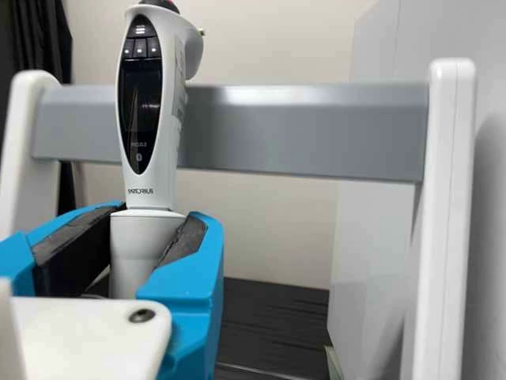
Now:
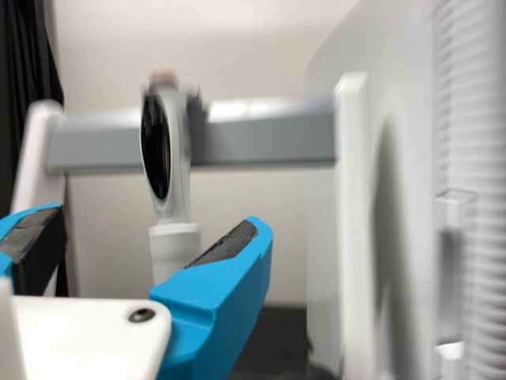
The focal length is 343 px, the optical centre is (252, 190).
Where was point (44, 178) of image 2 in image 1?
[31, 162]
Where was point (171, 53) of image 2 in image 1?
out of view
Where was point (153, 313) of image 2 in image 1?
on the gripper
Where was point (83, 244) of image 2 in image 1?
[94, 201]
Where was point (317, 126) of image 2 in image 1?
[397, 126]
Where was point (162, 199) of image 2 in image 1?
moved
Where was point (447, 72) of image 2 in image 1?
out of view
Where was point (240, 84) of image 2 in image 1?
[267, 35]
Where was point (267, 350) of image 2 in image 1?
[282, 336]
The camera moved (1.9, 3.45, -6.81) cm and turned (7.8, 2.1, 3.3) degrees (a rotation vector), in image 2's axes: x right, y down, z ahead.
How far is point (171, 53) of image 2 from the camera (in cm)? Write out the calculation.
In image 1: out of view, so can't triangulate
Depth ≈ 97.4 cm
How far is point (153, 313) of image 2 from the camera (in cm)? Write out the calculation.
In image 1: it moves with the camera, so can't triangulate
Depth ≈ 6.7 cm
